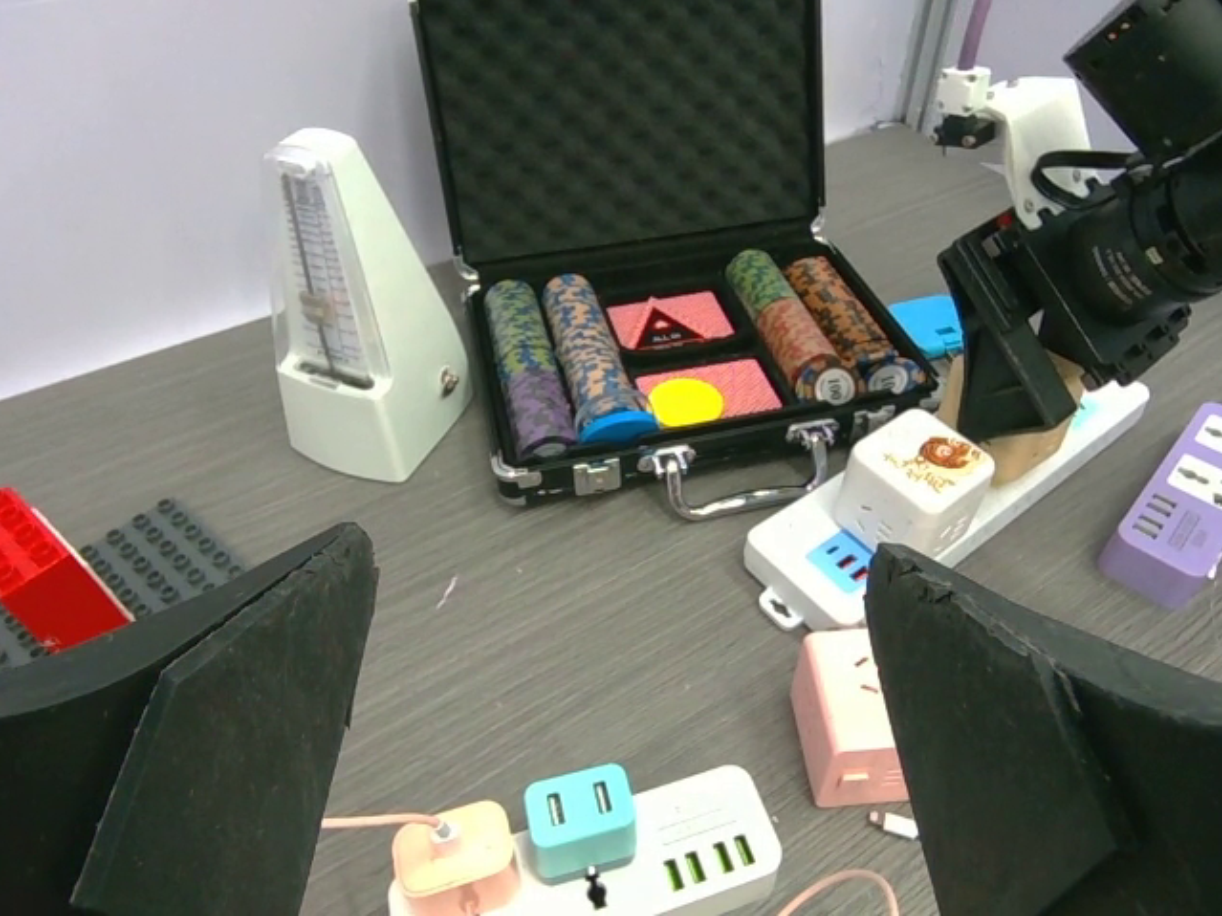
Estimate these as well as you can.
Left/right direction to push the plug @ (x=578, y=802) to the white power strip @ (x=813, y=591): right.
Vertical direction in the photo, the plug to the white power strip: up.
